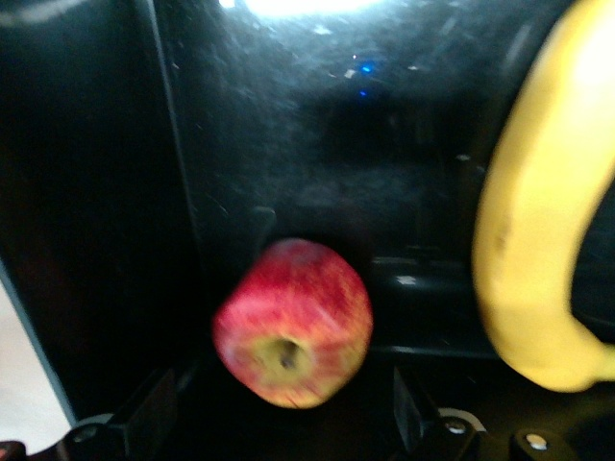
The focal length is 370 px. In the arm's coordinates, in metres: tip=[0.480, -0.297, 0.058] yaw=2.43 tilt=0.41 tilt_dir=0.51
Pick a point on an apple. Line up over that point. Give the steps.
Apple: at (291, 331)
Going straight down, the gripper lands at: (287, 375)
Gap right in the image ≈ 0.003 m
Gap up in the image ≈ 0.028 m
Image right, in the arm's axes = (cos(yaw), sin(yaw)) = (cos(2.43), sin(2.43)) = (-0.757, 0.653)
Image up, in the arm's axes = (-sin(yaw), cos(yaw)) = (-0.653, -0.757)
Move = gap right · image right + gap up · image up = 0.003 · (-0.757, 0.653) + 0.028 · (-0.653, -0.757) = (-0.021, -0.019) m
Goal = tip + move = (0.480, -0.297) + (-0.021, -0.019) = (0.459, -0.316) m
Distance to move = √((-0.021)² + (-0.019)²) = 0.028 m
Lined up before moving (within 0.02 m)? 0.028 ≥ 0.02, so no
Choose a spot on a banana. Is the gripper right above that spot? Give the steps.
Banana: at (550, 175)
Going straight down, the gripper lands at: (287, 375)
Gap right in the image ≈ 0.097 m
Gap up in the image ≈ 0.086 m
Image right, in the arm's axes = (cos(yaw), sin(yaw)) = (cos(2.43), sin(2.43)) = (-0.757, 0.653)
Image up, in the arm's axes = (-sin(yaw), cos(yaw)) = (-0.653, -0.757)
Move = gap right · image right + gap up · image up = 0.097 · (-0.757, 0.653) + 0.086 · (-0.653, -0.757) = (-0.130, -0.002) m
Goal = tip + move = (0.480, -0.297) + (-0.130, -0.002) = (0.350, -0.299) m
Distance to move = √((-0.130)² + (-0.002)²) = 0.130 m
Lined up (within 0.02 m)? 0.130 ≥ 0.02, so no
